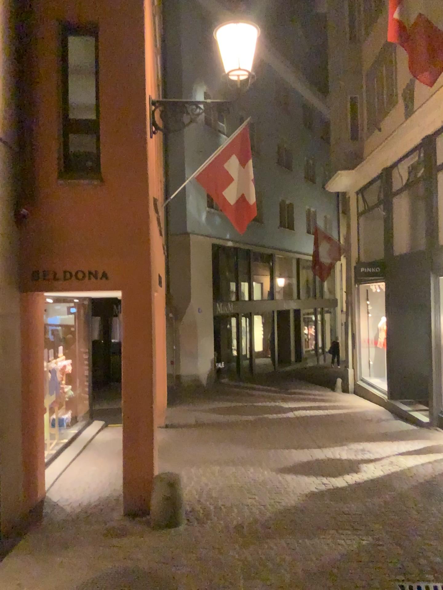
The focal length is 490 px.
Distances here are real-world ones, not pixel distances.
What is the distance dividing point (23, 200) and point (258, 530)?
3.62 metres

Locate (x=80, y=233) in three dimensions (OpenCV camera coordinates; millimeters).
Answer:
(-1329, -531, 4684)

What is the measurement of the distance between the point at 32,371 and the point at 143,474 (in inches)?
55.2

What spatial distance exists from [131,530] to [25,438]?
1256 mm

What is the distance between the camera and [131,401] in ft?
15.2

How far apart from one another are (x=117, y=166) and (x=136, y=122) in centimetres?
46

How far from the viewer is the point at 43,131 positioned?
465 centimetres

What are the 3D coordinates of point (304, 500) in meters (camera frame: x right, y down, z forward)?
(0.82, 2.08, 4.83)

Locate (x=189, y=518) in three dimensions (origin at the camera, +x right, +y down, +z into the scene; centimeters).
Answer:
(-28, 206, 441)

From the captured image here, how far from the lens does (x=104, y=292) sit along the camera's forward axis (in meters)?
4.77

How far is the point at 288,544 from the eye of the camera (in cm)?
391

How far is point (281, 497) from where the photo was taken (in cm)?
489

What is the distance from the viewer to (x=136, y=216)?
15.5 feet

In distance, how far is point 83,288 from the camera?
4.70 metres

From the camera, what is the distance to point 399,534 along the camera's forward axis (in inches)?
162

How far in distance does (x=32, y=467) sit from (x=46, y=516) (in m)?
0.44

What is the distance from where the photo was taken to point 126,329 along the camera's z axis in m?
4.64
